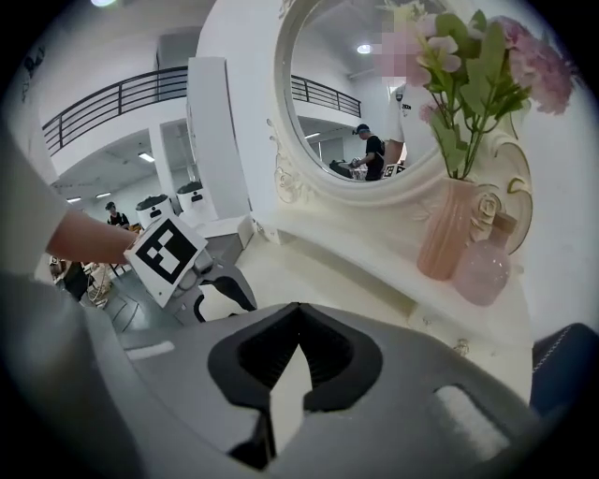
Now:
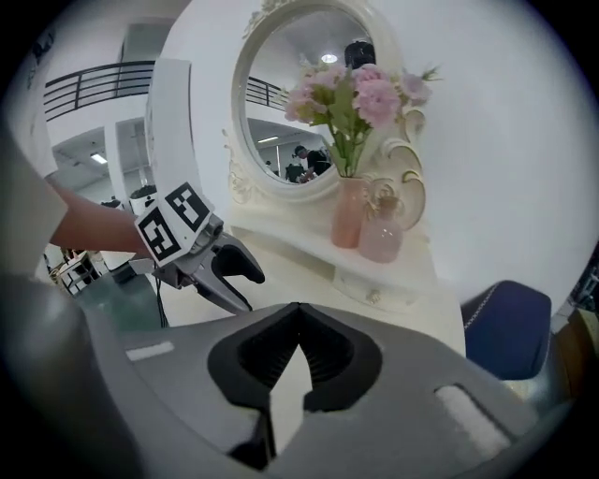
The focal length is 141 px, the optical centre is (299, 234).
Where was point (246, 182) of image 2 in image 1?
[296, 179]
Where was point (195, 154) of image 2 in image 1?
[238, 151]
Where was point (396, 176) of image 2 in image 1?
[501, 183]
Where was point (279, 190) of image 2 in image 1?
[338, 188]
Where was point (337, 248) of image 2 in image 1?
[423, 277]
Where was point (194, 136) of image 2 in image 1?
[237, 132]
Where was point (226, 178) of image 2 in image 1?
[271, 174]
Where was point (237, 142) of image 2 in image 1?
[285, 132]
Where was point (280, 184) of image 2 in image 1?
[339, 181]
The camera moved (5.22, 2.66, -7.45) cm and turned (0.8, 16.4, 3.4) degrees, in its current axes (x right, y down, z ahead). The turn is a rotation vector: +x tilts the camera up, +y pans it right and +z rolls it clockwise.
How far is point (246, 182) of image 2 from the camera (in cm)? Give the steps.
In image 1: (296, 179)
Lens distortion: small
With the camera's turn undone = (296, 179) rotated by (-0.8, -16.4, -3.4) degrees = (251, 180)
Shift in x = 251 - 246 = 5 px, too small to triangulate
Depth ≈ 48.9 cm
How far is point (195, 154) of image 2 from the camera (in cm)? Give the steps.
In image 1: (238, 151)
Lens distortion: too large to triangulate
Depth ≈ 75.9 cm
